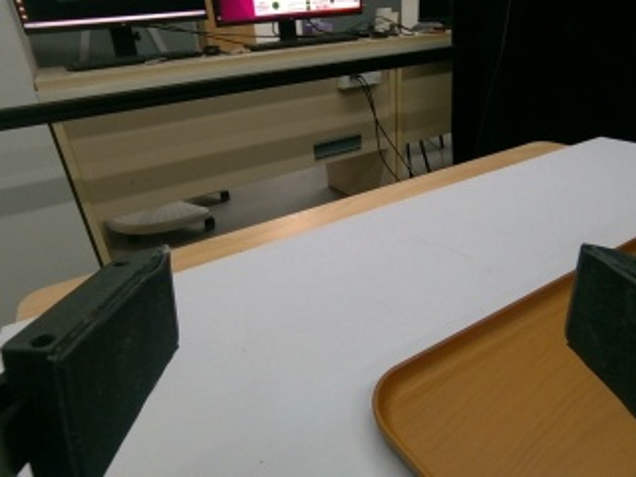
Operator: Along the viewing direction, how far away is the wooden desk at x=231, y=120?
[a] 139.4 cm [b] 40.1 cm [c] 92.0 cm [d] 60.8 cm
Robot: [a] 139.4 cm
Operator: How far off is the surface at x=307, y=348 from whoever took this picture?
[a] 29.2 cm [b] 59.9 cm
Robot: [a] 29.2 cm
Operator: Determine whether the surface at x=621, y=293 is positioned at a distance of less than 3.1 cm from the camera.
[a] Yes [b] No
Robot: [b] No
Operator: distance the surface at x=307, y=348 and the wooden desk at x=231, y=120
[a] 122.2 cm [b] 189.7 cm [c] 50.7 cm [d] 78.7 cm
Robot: [a] 122.2 cm
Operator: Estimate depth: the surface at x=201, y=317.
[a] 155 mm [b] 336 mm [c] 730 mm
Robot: [b] 336 mm
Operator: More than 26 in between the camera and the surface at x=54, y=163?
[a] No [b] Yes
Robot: [b] Yes
